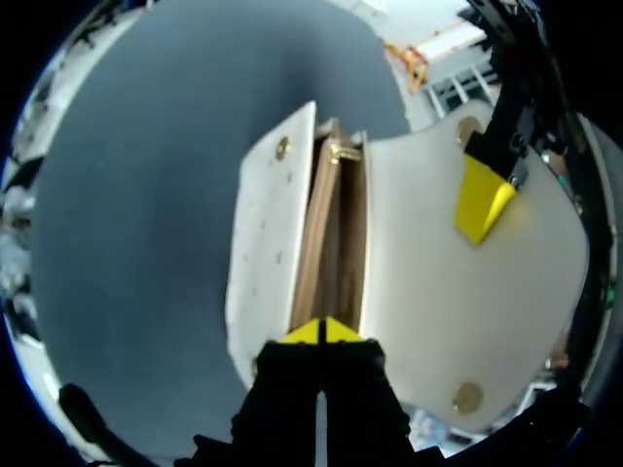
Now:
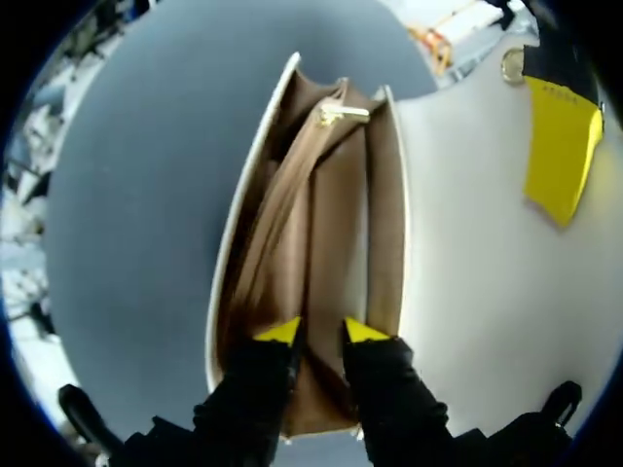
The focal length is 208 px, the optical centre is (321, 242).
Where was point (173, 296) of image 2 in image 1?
[160, 288]
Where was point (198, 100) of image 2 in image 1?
[190, 111]
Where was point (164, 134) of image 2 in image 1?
[158, 140]
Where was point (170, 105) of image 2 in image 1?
[165, 113]
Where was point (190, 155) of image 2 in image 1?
[181, 162]
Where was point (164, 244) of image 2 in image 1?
[155, 241]
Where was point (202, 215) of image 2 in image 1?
[190, 217]
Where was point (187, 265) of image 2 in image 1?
[174, 260]
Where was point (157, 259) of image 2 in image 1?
[147, 254]
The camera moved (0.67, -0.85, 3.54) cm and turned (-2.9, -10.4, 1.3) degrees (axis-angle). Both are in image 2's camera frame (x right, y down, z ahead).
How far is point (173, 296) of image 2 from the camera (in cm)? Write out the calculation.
Same point in image 1: (160, 288)
Lens distortion: too large to triangulate
Depth ≈ 14.5 cm
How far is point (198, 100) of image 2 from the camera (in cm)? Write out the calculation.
Same point in image 1: (190, 111)
Lens distortion: too large to triangulate
Depth ≈ 15.3 cm
